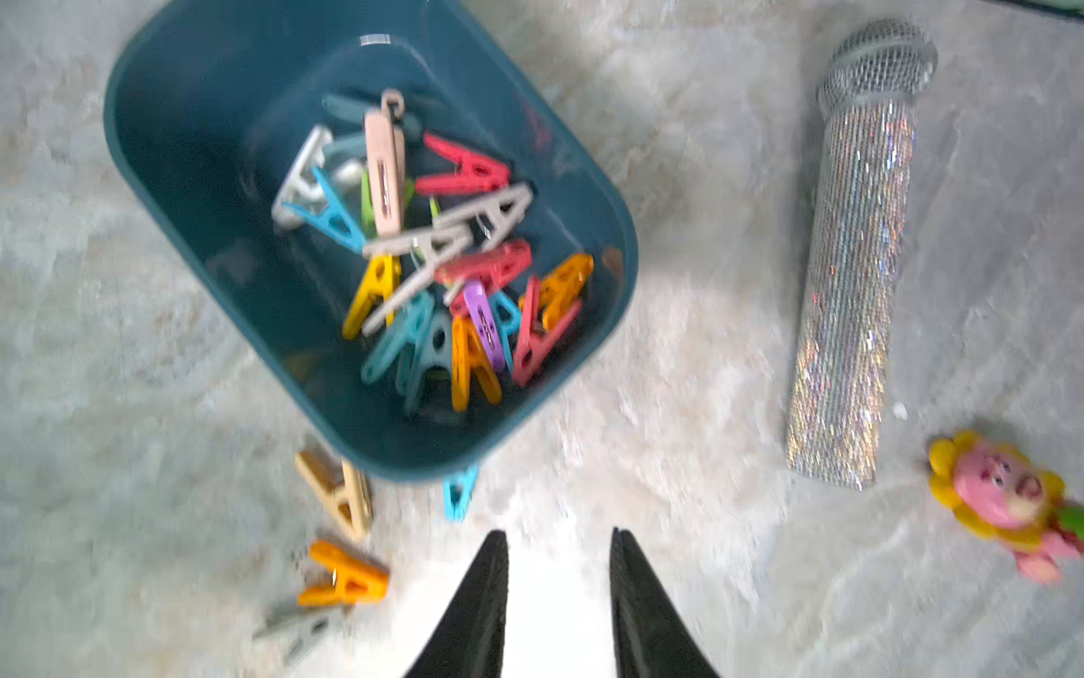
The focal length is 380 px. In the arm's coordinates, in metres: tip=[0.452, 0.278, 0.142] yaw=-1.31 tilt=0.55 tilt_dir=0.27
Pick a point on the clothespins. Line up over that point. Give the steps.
Clothespins: at (445, 282)
Going straight down, the gripper lands at: (549, 447)
Offset right in the image: about -0.058 m
Offset up in the image: about 0.087 m
Image right, in the arm's axes = (cos(yaw), sin(yaw)) = (cos(-1.31), sin(-1.31)) = (0.258, -0.966)
Image up, in the arm's axes = (-sin(yaw), cos(yaw)) = (0.966, 0.258)
Move = offset right * image right + offset up * image up = -0.058 * (0.258, -0.966) + 0.087 * (0.966, 0.258) = (0.069, 0.078) m
New position = tip + move = (0.452, 0.278) + (0.069, 0.078) = (0.521, 0.356) m
Length of the move = sqrt(0.069^2 + 0.078^2) = 0.104 m
Lined up before moving (within 0.02 m)? 0.104 >= 0.02, so no
